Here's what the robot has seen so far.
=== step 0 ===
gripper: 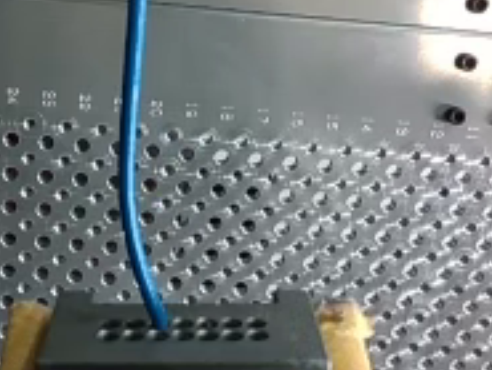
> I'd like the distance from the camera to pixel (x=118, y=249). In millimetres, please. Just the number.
437
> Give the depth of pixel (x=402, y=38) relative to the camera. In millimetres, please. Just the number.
421
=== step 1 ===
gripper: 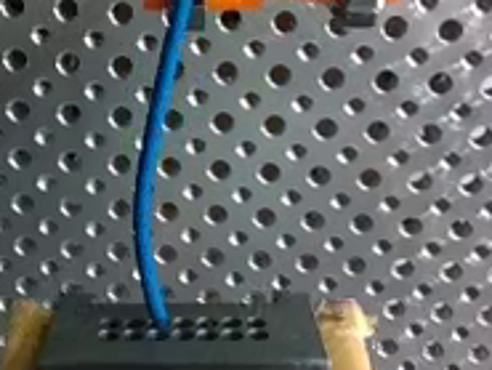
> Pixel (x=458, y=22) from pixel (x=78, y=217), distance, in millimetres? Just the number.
161
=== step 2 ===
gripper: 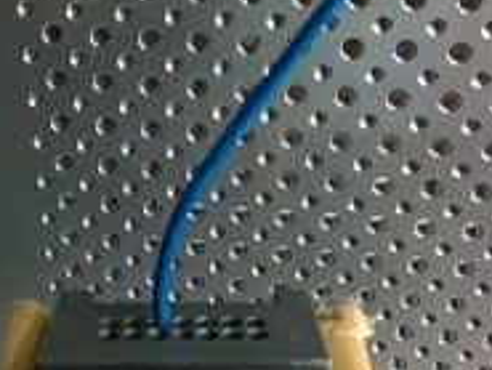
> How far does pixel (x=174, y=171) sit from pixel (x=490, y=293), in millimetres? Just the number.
153
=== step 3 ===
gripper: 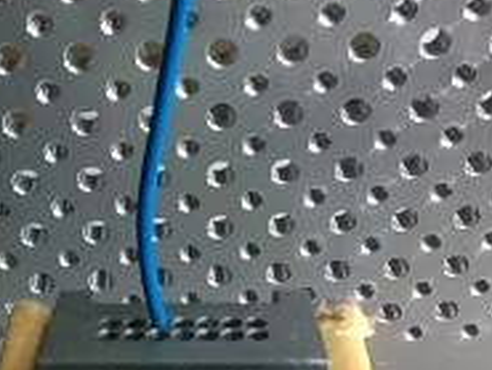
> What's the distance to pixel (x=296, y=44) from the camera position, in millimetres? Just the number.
234
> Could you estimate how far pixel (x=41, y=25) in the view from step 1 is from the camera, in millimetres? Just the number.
288
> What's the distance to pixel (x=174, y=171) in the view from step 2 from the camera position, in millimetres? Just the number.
350
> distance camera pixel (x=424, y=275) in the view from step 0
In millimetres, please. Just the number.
457
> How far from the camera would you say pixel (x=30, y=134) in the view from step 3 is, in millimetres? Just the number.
233
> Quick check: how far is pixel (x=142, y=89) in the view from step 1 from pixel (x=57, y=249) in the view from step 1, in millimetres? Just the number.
78
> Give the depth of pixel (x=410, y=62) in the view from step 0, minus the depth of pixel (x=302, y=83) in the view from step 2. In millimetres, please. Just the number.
99
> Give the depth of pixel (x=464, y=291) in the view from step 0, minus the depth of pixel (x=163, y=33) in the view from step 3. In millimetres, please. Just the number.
243
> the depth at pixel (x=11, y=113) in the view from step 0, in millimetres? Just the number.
409
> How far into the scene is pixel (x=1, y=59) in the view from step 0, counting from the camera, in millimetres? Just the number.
402
